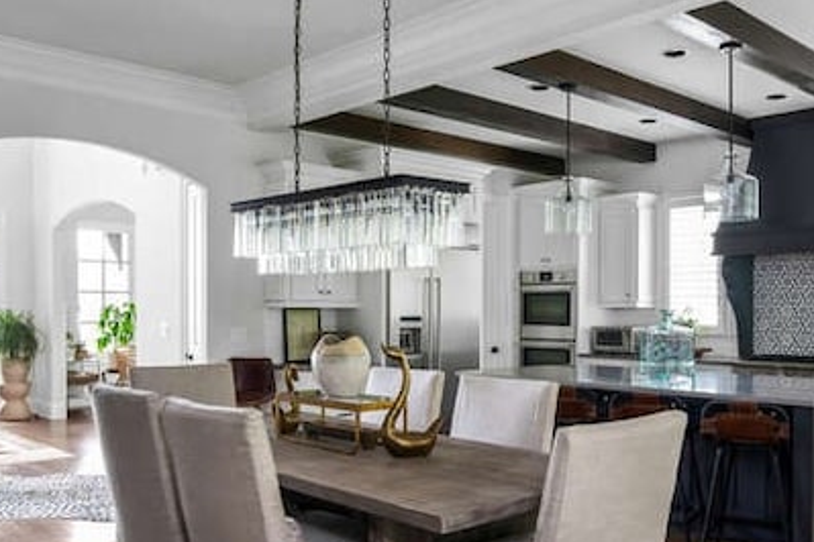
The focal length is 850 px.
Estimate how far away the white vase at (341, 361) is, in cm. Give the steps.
Opposite edges: (341, 334), (341, 397)
Physical size: about 23.9 cm
Size in the image = 397 - 334 = 63 px
Distance = focal length * physical size / size in the image = 850 * 23.9 / 63 = 322.5 cm
